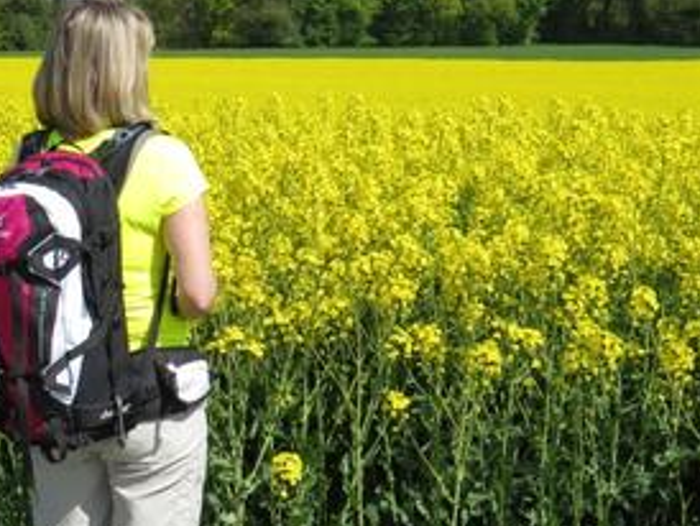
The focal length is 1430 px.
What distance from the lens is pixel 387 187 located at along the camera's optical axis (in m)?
6.97

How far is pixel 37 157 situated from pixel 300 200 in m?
3.24

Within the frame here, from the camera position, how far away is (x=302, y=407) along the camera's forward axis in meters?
4.57

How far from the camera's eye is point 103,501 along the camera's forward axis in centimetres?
316

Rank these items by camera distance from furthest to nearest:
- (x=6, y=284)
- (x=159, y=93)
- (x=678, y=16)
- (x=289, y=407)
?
(x=678, y=16)
(x=159, y=93)
(x=289, y=407)
(x=6, y=284)

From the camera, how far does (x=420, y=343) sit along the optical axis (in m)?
4.32

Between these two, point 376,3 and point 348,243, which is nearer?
point 348,243

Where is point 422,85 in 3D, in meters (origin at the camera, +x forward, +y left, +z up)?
(20.64, -1.03, 2.52)

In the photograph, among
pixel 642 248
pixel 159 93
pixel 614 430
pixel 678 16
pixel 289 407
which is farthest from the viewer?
pixel 678 16

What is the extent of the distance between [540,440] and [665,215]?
7.71 ft

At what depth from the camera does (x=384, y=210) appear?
19.0ft

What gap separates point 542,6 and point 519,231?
63.4 meters

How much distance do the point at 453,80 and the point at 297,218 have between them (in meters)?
15.8

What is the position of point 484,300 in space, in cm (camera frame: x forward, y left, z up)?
(492, -46, -13)

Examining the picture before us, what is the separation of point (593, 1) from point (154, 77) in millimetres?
43771

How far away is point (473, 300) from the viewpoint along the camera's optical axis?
4.49 metres

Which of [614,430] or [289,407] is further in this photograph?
[289,407]

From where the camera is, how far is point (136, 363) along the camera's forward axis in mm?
3002

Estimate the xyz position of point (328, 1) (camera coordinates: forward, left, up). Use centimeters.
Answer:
(6432, 99, 1160)

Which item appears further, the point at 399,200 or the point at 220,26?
the point at 220,26

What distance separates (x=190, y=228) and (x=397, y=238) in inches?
74.2

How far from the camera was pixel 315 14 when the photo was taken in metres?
63.9

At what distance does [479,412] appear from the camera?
412 centimetres
